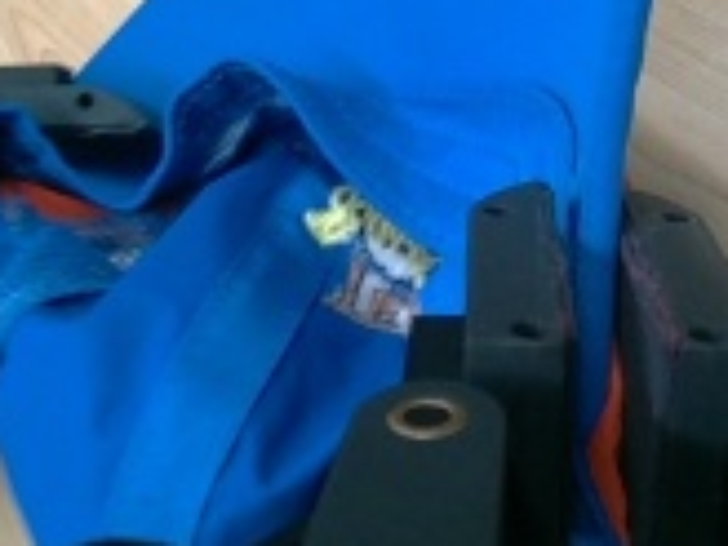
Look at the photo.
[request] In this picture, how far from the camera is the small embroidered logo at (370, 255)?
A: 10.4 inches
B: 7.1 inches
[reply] B: 7.1 inches
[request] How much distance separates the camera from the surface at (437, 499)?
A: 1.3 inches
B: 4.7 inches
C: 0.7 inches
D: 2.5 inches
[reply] D: 2.5 inches
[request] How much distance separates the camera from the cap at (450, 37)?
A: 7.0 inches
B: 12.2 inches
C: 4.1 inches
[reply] A: 7.0 inches
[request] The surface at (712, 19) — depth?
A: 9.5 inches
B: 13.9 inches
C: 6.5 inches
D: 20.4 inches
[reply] A: 9.5 inches
